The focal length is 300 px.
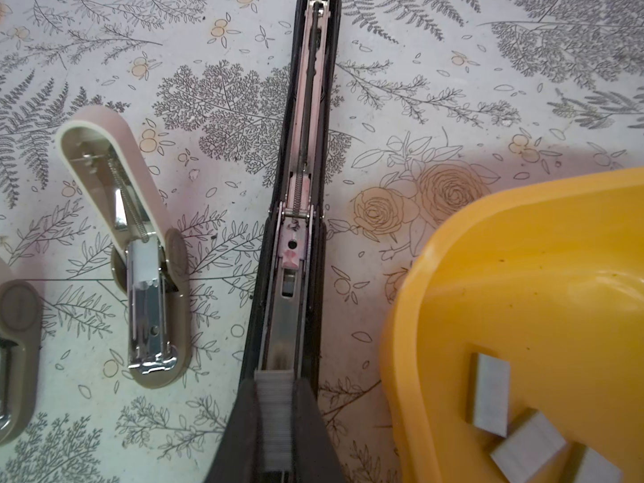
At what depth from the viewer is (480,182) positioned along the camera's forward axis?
17.8 centimetres

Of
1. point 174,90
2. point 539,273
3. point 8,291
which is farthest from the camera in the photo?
point 174,90

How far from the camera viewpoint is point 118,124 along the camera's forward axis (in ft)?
0.322

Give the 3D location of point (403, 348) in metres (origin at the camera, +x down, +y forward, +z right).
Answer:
(0.025, 0.083, 0.020)

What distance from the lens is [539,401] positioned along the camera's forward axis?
0.144 m

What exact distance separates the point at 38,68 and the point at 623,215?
0.328 m

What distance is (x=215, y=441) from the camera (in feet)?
0.420

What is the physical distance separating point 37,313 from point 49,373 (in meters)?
0.028

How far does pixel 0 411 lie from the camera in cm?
11.1

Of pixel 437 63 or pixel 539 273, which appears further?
pixel 437 63

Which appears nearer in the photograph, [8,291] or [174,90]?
[8,291]

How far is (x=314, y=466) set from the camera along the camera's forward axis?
0.210ft

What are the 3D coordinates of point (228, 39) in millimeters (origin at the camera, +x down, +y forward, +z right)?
(-133, 198, -66)

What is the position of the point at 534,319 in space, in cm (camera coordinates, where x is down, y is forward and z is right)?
(3.2, 15.4, 9.4)

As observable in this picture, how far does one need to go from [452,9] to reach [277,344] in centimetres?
24.0

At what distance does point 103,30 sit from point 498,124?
27.5 cm

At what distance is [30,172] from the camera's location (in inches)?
6.15

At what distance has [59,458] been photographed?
119 millimetres

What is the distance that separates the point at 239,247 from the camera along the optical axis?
15.4 centimetres

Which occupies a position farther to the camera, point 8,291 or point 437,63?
point 437,63

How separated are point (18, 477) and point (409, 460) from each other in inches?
6.41

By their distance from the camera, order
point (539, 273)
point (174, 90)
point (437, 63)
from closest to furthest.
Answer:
point (539, 273)
point (174, 90)
point (437, 63)

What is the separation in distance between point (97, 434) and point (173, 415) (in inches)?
1.36
